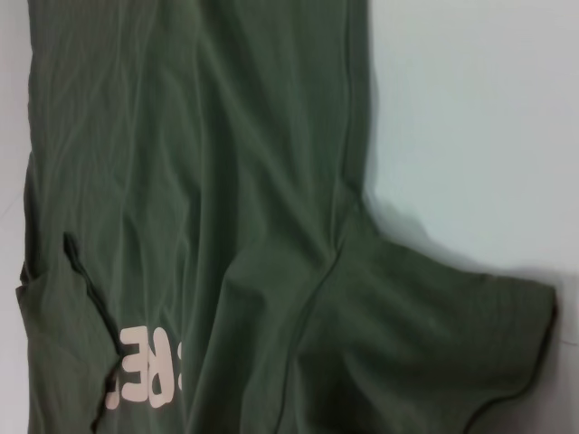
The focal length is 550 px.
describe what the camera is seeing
A rumpled dark green shirt with pale printed letters, lying on a plain whitish surface.
Straight-line distance, the surface at (562, 308) to the surface at (142, 241), in millimeters? Number only.
305
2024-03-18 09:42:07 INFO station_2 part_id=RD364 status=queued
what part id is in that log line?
RD364
how far the surface at (216, 287) from the shirt located at (208, 181)
[millimeters] Number only.
69
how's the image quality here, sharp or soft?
a bit soft and dim
What's the z-distance of the shirt located at (208, 181) from the camera, in millimeters? Number only.
349
Based on this photo, what's the distance between the surface at (495, 366) and the surface at (137, 28), in millimeters? Number only.
399
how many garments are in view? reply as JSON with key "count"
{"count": 1}
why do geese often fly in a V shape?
It saves energy, since each bird gets lift from the air coming off the wings of the one ahead.
